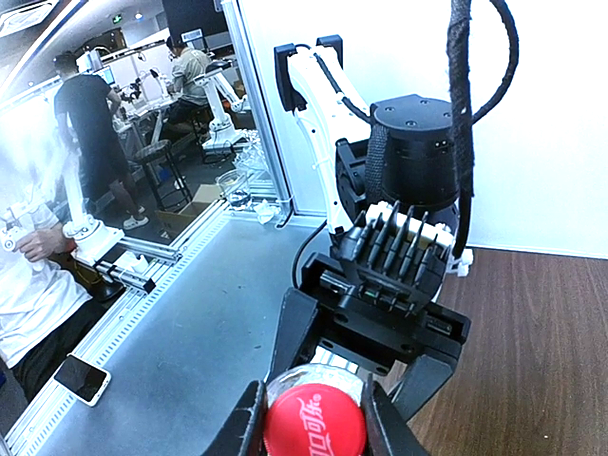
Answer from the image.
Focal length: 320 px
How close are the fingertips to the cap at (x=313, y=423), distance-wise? 1.6 cm
